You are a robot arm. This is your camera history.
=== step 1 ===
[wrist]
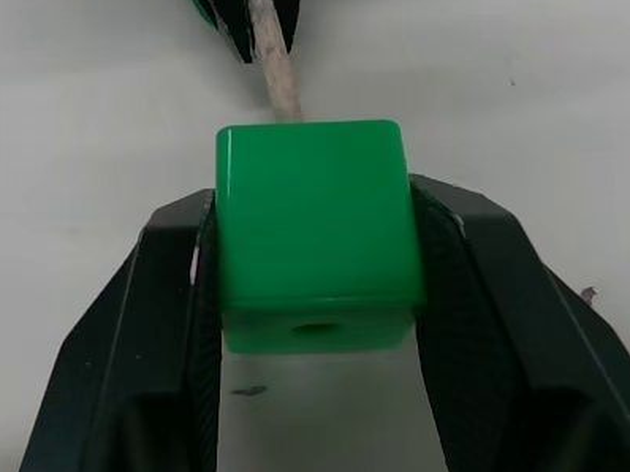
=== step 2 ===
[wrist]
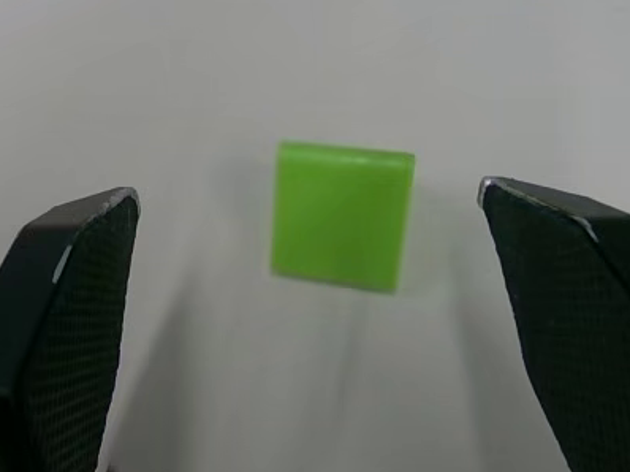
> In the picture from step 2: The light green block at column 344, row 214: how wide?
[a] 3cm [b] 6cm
[a] 3cm
